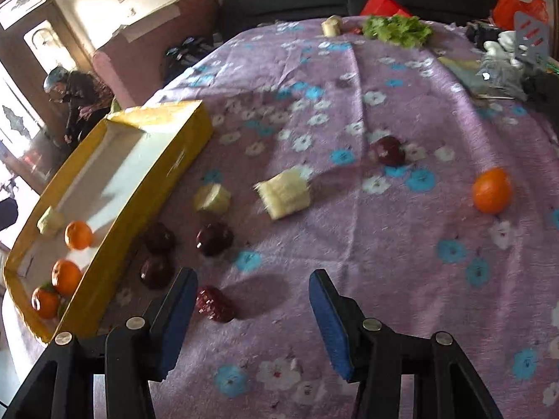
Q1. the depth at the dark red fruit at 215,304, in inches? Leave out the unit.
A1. 6

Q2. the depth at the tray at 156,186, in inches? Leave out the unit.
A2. 9

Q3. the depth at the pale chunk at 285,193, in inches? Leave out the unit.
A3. 7

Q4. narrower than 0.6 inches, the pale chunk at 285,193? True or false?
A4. False.

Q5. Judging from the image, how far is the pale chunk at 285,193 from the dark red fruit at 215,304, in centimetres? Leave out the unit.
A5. 9

